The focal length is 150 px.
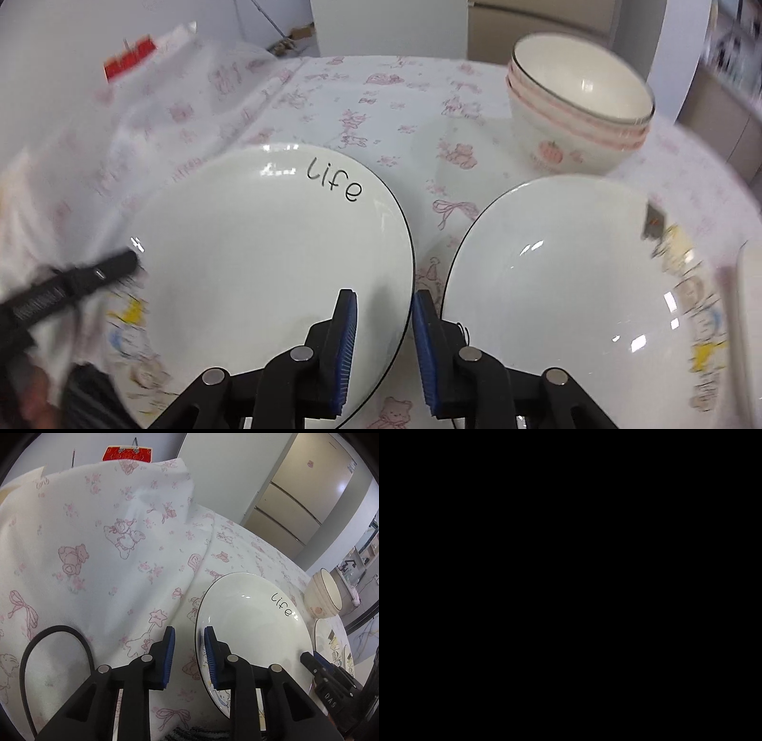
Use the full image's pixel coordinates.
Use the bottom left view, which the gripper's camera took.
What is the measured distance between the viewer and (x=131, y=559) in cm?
13.8

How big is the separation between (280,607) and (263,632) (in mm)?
60

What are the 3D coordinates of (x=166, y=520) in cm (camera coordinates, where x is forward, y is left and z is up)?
(17.8, 3.0, 9.9)

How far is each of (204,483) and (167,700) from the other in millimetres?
1724

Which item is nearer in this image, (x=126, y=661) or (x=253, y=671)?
(x=253, y=671)

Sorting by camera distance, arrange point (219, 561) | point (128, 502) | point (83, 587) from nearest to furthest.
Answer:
point (83, 587), point (128, 502), point (219, 561)

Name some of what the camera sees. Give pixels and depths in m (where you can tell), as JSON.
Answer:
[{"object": "tablecloth", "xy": [106, 551], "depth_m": 0.116}, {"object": "fridge", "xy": [303, 496]}]

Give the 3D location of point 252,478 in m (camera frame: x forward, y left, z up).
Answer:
(1.015, -0.635, 1.152)

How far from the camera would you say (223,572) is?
0.229 metres

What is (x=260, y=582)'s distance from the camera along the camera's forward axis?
7.91 inches

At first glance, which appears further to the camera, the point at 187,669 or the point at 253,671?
the point at 187,669

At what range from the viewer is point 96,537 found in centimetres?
10.8

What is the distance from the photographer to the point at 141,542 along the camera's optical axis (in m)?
0.151

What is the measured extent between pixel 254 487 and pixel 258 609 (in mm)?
1522

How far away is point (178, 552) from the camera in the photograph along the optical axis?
186 millimetres

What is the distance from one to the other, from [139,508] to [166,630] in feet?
0.493

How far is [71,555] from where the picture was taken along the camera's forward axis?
0.084 metres

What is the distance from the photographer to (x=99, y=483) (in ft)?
0.323
